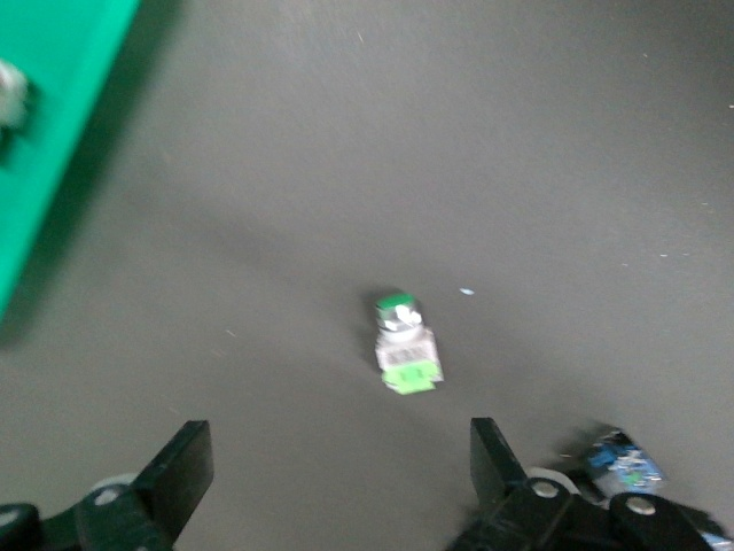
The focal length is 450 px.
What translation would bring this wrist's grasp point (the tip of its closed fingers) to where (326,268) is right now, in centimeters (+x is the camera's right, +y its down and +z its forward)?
(-2.1, -7.1, 15.0)

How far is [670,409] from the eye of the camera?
32.1cm

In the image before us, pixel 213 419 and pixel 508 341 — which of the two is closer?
pixel 508 341

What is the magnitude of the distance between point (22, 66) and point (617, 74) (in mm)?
381

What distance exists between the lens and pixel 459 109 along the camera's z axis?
28.0 cm

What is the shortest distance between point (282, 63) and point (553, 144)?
17.9cm

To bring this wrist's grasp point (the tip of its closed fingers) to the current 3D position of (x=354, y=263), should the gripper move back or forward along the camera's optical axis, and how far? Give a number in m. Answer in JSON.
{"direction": "forward", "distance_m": 0.147}

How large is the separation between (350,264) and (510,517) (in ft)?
0.759

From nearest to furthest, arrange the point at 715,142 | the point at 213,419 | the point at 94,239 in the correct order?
the point at 715,142 → the point at 94,239 → the point at 213,419

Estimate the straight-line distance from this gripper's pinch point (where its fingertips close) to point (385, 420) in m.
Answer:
0.185

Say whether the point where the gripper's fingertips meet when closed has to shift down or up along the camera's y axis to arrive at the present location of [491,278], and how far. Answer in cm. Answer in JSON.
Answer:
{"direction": "up", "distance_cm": 6.4}

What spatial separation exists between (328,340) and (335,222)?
87mm

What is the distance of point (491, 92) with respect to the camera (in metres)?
0.275

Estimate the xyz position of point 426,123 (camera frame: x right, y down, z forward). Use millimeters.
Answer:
(36, -100, 283)

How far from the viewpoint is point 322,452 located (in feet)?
1.160

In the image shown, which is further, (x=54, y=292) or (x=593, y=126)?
(x=54, y=292)

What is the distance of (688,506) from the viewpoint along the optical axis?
340 millimetres

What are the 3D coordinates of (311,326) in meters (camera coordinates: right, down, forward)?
(-0.043, 0.034, 0.326)

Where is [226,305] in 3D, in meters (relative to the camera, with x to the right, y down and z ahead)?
(-0.106, 0.019, 0.327)

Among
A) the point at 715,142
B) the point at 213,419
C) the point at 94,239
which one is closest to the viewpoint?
the point at 715,142

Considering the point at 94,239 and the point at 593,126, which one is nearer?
the point at 593,126

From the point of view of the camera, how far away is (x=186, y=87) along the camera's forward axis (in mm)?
288

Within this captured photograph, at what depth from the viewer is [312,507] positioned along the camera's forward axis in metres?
0.368

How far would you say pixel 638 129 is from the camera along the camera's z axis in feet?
0.899

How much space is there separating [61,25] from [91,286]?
175 millimetres

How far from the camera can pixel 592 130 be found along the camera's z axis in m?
0.276

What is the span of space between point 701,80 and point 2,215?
473 millimetres
